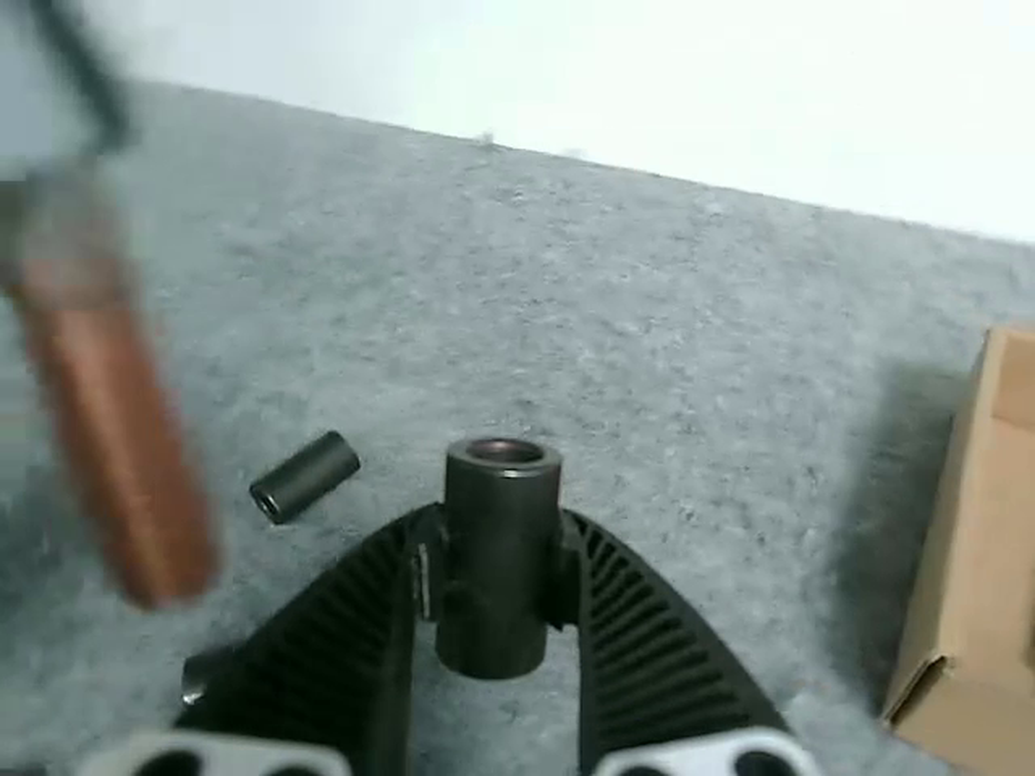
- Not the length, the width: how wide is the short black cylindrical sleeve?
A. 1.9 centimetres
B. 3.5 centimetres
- A
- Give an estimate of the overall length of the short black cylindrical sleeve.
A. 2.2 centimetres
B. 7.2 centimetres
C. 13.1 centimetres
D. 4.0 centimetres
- D
